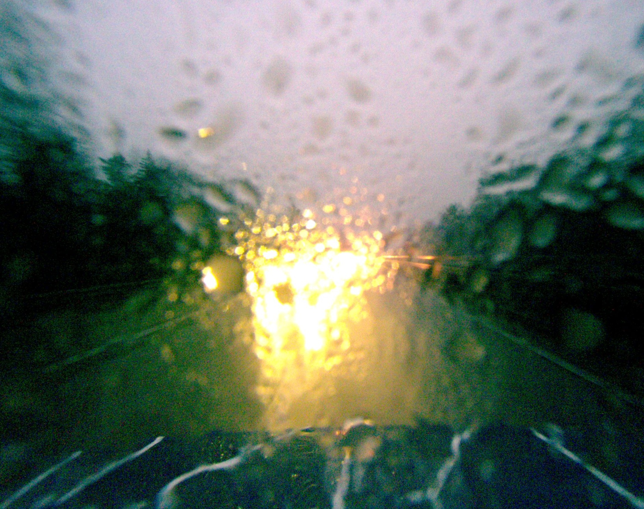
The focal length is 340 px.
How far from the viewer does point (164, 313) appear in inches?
444

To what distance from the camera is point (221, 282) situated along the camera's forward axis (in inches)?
930

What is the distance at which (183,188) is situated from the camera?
44235 mm

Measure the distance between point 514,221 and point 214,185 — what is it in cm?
5675

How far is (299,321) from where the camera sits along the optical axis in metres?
8.84

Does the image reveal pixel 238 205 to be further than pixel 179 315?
Yes

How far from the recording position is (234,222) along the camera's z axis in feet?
98.9

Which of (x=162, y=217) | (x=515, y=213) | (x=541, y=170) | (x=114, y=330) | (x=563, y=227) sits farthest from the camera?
(x=515, y=213)

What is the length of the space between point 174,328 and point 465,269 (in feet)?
38.4

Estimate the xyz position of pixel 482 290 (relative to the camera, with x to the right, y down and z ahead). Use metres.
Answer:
(6.00, 1.33, 11.90)

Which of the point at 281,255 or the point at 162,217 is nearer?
the point at 162,217

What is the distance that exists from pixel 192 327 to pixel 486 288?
938 centimetres

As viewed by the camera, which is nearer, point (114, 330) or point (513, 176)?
point (114, 330)

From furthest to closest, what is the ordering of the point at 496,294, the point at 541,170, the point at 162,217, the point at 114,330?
the point at 541,170, the point at 162,217, the point at 496,294, the point at 114,330

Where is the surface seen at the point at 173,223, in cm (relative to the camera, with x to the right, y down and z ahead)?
(-1685, -356, 4112)

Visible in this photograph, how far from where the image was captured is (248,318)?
380 inches

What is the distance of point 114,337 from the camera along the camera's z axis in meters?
8.25

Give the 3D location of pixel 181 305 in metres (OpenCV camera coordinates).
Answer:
(-5.26, 1.93, 13.43)

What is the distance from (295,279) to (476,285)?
25.3 feet

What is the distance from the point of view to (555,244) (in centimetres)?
4634

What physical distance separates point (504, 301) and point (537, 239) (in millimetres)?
54775

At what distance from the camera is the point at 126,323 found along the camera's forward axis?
9867 mm

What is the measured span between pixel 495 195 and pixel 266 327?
69.6m
